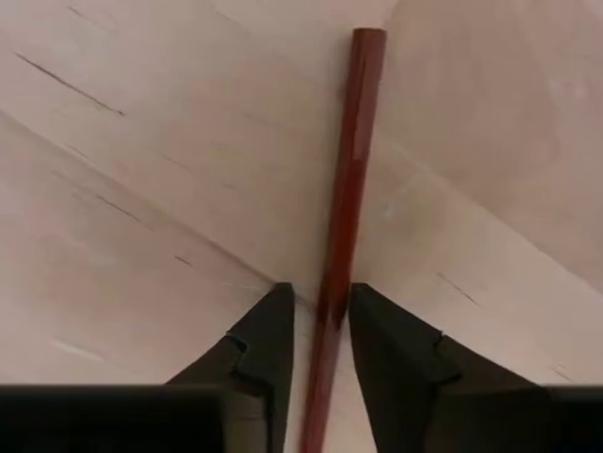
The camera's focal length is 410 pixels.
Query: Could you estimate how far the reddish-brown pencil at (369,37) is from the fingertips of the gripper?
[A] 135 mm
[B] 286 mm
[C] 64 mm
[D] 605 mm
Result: [C]
